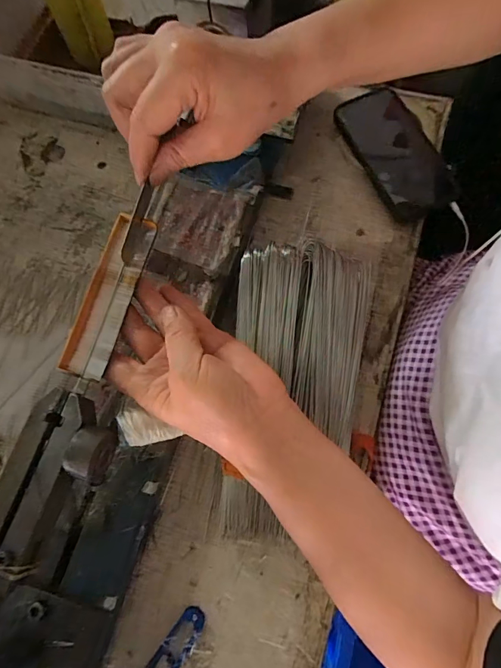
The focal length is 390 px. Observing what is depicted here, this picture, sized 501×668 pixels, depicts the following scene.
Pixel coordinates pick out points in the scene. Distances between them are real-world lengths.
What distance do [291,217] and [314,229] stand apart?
0.031 meters

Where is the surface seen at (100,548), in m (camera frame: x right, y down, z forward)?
(-0.134, 0.194, 0.347)

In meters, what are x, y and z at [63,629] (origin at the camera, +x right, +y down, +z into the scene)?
(-0.147, 0.234, 0.302)

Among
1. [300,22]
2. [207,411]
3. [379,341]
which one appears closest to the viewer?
[207,411]

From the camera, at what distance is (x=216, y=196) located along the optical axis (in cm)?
42.2

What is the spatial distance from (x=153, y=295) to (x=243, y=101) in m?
0.140

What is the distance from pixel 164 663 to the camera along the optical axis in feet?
1.075

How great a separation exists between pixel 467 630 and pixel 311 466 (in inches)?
5.16

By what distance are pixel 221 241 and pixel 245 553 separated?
30.4 cm

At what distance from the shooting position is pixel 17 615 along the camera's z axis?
0.959ft

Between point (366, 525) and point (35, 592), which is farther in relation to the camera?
point (35, 592)

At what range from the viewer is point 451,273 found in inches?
16.51

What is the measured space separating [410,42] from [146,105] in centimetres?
18.8

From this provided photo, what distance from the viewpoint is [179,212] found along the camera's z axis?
420 mm

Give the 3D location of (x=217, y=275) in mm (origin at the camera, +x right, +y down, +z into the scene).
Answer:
(-32, -57, 390)

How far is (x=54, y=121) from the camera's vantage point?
0.508 m

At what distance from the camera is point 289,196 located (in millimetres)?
471

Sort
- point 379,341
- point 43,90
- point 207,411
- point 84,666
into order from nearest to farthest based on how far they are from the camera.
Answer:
point 207,411 → point 84,666 → point 379,341 → point 43,90

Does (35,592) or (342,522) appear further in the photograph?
(35,592)

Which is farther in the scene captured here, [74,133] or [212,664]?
[74,133]

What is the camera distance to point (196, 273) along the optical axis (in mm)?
396

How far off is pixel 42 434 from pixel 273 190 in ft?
1.175

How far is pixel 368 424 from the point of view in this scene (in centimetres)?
38.7
